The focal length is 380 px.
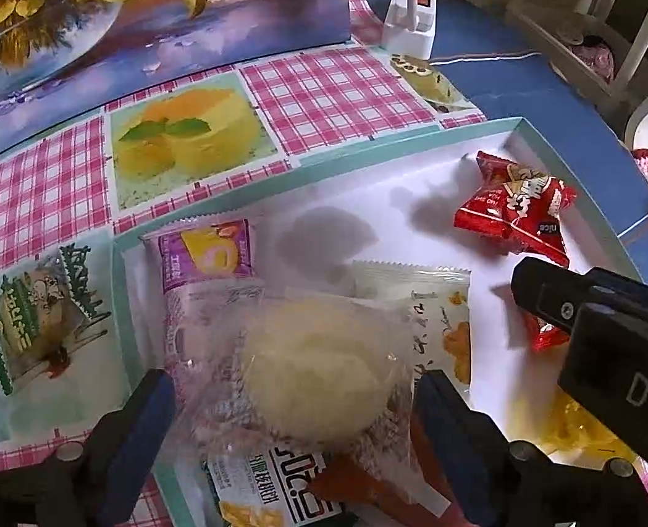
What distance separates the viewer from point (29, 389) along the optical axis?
16.4 cm

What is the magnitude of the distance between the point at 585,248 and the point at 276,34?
306mm

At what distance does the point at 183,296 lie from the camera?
0.16 meters

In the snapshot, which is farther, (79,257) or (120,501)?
(79,257)

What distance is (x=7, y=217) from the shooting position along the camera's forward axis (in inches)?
8.54

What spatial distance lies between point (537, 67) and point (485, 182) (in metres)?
0.25

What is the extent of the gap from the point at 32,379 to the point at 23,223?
12.2cm

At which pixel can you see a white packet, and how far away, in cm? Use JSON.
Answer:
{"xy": [437, 319], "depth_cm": 17.7}

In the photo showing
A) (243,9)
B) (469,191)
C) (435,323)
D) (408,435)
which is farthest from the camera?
(243,9)

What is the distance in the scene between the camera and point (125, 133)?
25.6 centimetres

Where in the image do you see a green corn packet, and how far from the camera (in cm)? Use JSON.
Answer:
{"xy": [276, 512], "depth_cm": 12.6}

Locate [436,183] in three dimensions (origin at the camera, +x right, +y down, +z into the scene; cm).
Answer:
(7.6, -5.3, 24.2)

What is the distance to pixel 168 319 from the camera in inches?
6.09

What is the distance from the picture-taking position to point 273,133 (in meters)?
0.26

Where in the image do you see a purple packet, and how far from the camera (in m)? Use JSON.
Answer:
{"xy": [210, 256], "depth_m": 0.168}

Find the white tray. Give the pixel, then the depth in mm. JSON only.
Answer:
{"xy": [305, 223], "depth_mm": 220}

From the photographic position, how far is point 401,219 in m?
0.23

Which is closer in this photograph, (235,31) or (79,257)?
(79,257)

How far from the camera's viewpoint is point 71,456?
6.4 cm

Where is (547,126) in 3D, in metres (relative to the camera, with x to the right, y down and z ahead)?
(0.209, -0.127, 0.290)

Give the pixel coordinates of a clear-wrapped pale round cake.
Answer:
(312,376)

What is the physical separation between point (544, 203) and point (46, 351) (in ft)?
0.96
